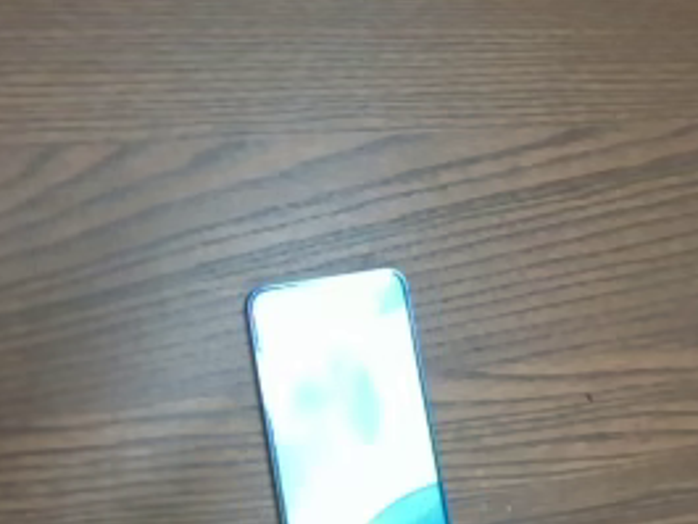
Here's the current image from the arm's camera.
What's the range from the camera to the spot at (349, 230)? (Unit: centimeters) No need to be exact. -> About 41cm from the camera.
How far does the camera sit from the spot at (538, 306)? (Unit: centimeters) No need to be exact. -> Maybe 43cm.
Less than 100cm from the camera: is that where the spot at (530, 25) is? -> Yes.
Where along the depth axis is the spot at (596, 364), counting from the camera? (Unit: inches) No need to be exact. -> 17in from the camera.
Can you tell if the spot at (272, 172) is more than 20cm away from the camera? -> Yes.
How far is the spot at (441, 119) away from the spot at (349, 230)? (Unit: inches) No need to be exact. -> 3in or so.
